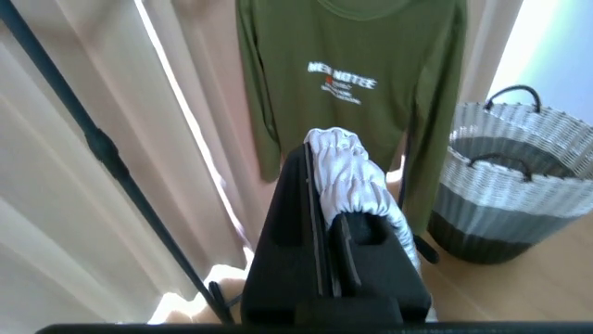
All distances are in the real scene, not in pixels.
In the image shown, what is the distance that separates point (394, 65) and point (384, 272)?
0.551 metres

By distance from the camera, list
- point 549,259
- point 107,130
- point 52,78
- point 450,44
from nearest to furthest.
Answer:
point 52,78 < point 450,44 < point 107,130 < point 549,259

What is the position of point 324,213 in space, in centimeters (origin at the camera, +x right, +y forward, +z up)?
(0.9, 9.2, -1.5)

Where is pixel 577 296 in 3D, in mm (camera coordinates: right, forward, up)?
(895, 938, -414)

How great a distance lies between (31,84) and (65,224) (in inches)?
13.25

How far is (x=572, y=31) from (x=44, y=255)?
6.078 feet

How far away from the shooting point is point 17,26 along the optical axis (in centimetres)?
33.8

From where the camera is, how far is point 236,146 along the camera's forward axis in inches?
33.93

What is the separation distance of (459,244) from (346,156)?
3.619ft

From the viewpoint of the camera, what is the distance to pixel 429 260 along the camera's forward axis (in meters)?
1.074

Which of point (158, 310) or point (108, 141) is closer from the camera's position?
point (108, 141)

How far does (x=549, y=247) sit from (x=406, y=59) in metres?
1.001

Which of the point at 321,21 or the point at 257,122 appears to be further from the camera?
the point at 257,122

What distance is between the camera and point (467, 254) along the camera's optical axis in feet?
3.399

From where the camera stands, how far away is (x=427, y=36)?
0.501 metres

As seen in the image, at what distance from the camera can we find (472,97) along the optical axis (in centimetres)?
140.7

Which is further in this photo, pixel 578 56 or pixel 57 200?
pixel 578 56

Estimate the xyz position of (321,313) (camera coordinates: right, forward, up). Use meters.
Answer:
(0.006, 0.061, -0.030)

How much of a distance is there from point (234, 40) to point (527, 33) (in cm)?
128.8

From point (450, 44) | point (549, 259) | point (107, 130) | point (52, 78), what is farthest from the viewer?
point (549, 259)

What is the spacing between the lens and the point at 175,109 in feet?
2.173

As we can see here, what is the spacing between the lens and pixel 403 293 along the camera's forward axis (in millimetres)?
69

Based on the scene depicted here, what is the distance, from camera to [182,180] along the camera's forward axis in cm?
82.0
